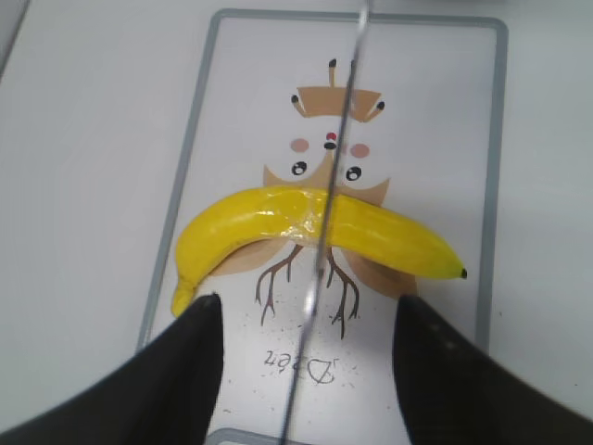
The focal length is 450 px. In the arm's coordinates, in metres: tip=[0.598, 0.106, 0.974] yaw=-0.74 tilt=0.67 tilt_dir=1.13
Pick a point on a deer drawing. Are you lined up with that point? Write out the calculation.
Deer drawing: pixel (329, 149)
Spot straight below the gripper: (369, 338)
Gap right in the image ≈ -0.024 m
Gap up in the image ≈ 0.132 m
Image right, in the arm's axes = (cos(yaw), sin(yaw)) = (cos(-0.74), sin(-0.74)) = (0.738, -0.674)
Image up, in the arm's axes = (-sin(yaw), cos(yaw)) = (0.674, 0.738)
Move = gap right * image right + gap up * image up = -0.024 * (0.738, -0.674) + 0.132 * (0.674, 0.738) = (0.071, 0.114) m
Target = tip + move = (0.598, 0.106) + (0.071, 0.114) = (0.669, 0.220) m
Distance to move = sqrt(0.071^2 + 0.114^2) = 0.134 m
Lined up (within 0.02 m)? 0.134 >= 0.02, so no
